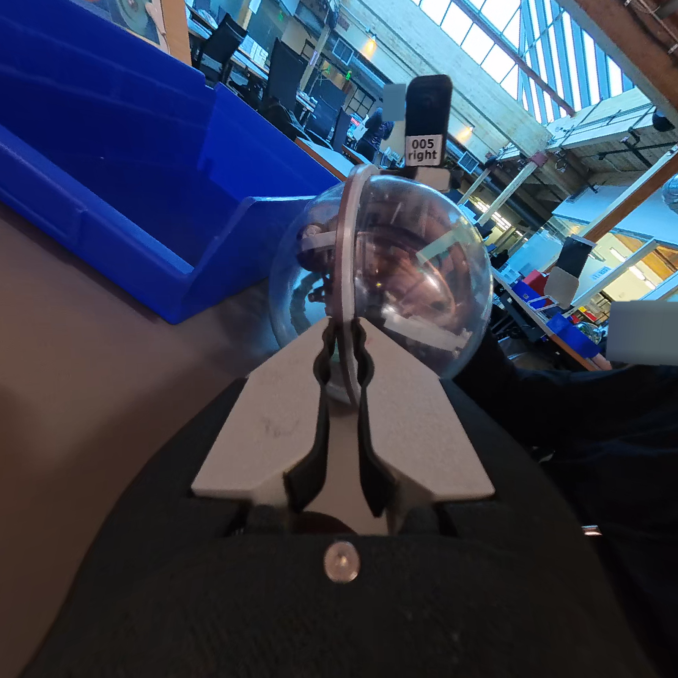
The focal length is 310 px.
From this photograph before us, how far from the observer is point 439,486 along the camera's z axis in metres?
0.064

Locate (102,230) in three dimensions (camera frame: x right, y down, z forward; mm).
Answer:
(-124, -56, 164)

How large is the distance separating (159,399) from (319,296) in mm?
101

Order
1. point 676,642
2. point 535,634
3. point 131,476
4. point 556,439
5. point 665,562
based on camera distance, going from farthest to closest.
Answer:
point 556,439, point 665,562, point 676,642, point 131,476, point 535,634

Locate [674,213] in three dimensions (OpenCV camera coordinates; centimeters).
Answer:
(476.1, -176.7, 430.5)

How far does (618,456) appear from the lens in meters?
0.319

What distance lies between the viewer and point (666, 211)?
440.6 centimetres

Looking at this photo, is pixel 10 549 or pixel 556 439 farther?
pixel 556 439

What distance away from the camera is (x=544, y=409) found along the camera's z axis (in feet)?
1.393

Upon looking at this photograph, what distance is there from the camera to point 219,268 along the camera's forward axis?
188 mm

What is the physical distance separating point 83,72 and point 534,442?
0.638 metres

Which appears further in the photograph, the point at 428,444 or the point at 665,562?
the point at 665,562

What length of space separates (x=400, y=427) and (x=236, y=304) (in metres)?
0.216

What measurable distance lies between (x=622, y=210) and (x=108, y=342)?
509.5 centimetres

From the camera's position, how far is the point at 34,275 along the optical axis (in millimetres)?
174

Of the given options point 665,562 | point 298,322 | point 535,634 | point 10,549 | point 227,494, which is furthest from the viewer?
point 665,562

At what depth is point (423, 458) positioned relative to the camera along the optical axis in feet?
0.228

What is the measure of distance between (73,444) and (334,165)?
6.202ft

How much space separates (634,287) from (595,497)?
21.184 feet

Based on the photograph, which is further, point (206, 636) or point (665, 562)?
point (665, 562)

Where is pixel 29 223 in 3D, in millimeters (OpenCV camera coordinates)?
(-194, -72, 198)

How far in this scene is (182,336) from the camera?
20.3 centimetres

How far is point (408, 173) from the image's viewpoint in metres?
0.316
